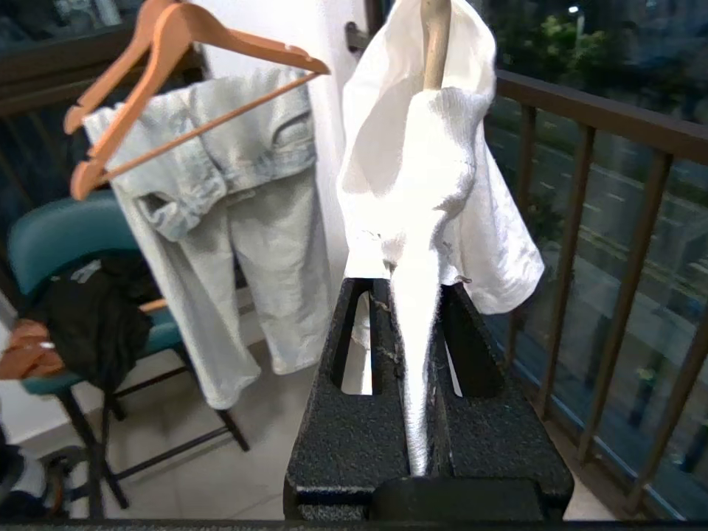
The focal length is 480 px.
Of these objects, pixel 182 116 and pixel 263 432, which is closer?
pixel 182 116

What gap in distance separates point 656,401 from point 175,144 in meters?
0.98

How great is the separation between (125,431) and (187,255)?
1.08 metres

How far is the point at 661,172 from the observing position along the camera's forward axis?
25.98 inches

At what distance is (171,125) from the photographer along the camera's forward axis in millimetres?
856

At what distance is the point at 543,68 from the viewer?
782mm

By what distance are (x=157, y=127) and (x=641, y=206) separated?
807 millimetres

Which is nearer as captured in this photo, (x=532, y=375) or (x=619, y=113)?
(x=619, y=113)

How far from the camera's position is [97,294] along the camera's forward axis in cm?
124.9

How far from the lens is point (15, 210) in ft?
4.62

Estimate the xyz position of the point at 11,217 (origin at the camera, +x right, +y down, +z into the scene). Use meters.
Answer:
(-1.007, -0.142, 1.409)

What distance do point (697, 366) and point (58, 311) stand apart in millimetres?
1370

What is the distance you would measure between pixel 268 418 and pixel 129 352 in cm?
66.3

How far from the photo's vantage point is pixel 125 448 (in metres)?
1.69

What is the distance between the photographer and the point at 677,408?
806mm

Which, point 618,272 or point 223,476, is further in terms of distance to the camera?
point 223,476

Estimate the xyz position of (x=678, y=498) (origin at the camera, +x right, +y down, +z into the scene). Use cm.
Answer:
(61.4, 44.2, 89.8)

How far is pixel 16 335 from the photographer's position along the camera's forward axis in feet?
3.96

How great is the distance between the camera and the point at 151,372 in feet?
5.90

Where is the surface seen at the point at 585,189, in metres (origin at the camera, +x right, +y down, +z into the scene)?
(0.393, -0.129, 0.811)

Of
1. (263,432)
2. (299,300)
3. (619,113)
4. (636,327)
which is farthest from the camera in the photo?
(263,432)

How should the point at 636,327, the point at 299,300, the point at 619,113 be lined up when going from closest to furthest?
the point at 619,113, the point at 636,327, the point at 299,300

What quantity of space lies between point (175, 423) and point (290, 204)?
1.11 metres
